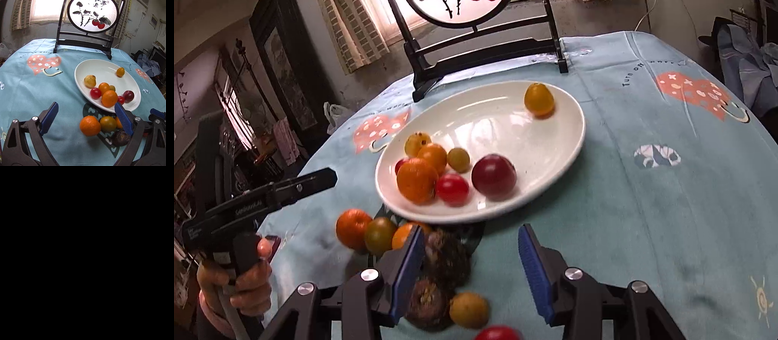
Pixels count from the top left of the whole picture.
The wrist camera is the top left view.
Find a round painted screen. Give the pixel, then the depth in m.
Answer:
(92,16), 0.331 m

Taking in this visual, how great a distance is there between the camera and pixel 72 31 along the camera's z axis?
35.01 inches

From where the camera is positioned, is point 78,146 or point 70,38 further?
point 70,38

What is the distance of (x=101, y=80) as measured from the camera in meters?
0.28

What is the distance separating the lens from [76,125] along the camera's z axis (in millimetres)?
161

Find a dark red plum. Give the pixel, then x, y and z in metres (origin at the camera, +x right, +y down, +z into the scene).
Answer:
(128, 96), at (0.139, 0.041, 0.211)

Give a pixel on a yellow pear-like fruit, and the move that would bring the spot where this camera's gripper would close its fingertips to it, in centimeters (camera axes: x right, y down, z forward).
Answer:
[90,81], offset (1.6, -3.5, 9.5)

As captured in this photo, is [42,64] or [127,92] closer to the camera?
[127,92]

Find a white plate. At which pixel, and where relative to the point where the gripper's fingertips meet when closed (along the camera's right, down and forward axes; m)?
[105,66], offset (0.099, -0.108, 0.216)

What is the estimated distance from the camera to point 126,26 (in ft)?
2.78

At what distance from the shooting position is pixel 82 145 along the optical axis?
12.8 centimetres

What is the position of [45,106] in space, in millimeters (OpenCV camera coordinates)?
(-93, 59, 174)

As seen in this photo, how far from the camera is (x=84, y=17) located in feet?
1.11

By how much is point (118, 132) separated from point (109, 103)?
3.14 inches

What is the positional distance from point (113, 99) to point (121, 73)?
6.86 inches

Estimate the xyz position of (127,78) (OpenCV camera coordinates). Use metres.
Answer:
(0.201, -0.019, 0.314)

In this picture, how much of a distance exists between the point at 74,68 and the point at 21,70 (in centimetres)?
21.6

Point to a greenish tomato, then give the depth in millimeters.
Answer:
(107,123), 146 millimeters

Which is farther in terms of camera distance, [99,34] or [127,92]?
[99,34]

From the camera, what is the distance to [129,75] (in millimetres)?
312

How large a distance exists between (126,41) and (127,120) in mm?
1395

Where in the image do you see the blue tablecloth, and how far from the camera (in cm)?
(28, 89), 19.0 cm

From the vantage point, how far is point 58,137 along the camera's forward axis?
131 mm
